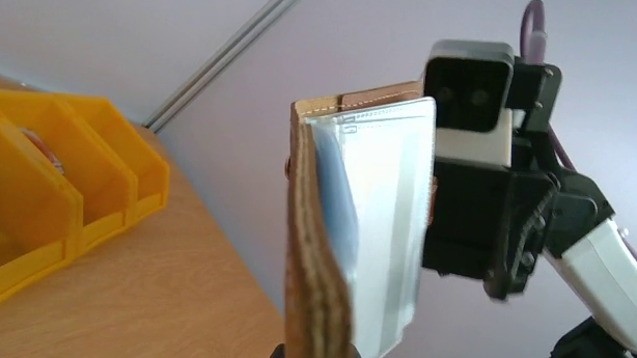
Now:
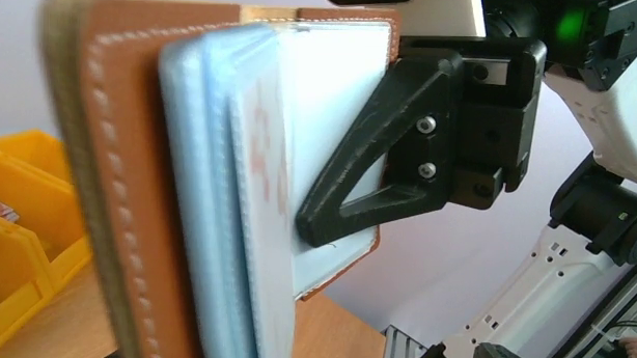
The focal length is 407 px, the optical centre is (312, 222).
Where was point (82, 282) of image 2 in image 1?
[98, 254]
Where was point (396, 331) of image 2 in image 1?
out of view
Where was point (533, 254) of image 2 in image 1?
out of view
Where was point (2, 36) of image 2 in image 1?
[111, 9]
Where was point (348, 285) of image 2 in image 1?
hidden
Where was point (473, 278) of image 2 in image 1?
out of view
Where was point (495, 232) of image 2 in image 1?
[480, 343]
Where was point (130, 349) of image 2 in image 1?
on the gripper
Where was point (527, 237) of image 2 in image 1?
out of view
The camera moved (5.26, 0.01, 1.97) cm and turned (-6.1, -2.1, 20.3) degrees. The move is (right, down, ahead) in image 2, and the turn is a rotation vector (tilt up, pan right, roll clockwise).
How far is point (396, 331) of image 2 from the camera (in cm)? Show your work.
Same point in image 1: out of view, so can't triangulate
Depth ≈ 81.1 cm
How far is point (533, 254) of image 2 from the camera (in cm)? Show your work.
Same point in image 1: out of view, so can't triangulate
Depth ≈ 44.6 cm
